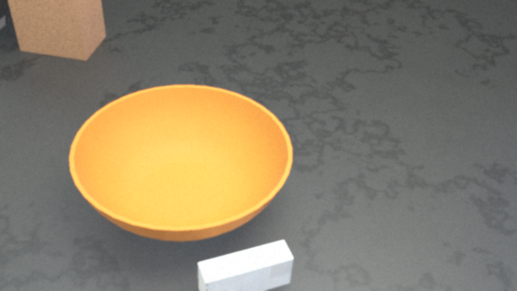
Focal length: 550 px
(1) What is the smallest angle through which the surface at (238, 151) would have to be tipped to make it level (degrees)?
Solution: About 42 degrees.
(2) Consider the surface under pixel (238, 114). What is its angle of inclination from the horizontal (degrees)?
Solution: About 63 degrees.
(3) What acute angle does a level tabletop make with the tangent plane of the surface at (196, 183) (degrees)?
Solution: About 0 degrees.
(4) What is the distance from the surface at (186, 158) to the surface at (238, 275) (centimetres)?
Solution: About 14.8 centimetres.
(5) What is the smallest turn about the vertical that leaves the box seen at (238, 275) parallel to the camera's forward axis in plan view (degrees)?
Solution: About 66 degrees.
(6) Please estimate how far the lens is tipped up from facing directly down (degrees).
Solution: About 50 degrees.
